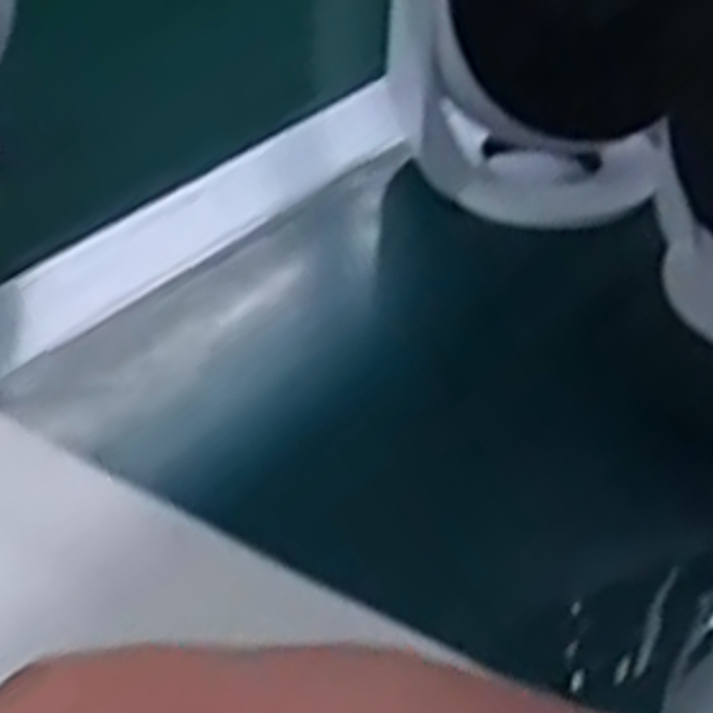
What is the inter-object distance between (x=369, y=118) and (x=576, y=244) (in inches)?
3.78

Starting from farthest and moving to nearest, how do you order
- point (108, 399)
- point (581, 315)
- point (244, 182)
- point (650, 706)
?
point (244, 182)
point (581, 315)
point (108, 399)
point (650, 706)

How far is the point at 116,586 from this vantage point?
0.396 meters

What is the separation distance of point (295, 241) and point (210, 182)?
0.059 m

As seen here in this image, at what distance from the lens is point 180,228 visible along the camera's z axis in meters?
0.577

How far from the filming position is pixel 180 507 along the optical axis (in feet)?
1.411

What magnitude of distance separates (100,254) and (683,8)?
9.17 inches

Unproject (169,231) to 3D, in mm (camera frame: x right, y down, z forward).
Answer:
(-68, -46, 579)

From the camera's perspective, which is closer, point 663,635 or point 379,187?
point 663,635

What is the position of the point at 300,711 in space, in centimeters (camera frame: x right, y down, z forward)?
(-0.7, 4.2, 18.9)

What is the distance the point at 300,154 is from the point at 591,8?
124 mm

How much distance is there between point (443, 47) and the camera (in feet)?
1.755

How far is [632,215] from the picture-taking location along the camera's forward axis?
546 mm

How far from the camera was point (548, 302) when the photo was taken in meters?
0.524

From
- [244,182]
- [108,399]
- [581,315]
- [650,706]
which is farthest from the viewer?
[244,182]

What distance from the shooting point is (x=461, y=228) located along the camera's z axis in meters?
0.555

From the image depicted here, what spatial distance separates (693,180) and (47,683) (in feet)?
1.180

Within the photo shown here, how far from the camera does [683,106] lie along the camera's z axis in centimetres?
49.6

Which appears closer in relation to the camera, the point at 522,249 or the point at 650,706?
the point at 650,706

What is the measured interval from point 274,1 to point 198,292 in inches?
37.25

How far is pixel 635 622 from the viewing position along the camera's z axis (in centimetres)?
40.2

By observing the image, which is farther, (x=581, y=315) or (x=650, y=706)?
(x=581, y=315)

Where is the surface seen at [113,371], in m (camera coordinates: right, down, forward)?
(-0.073, 0.004, 0.479)
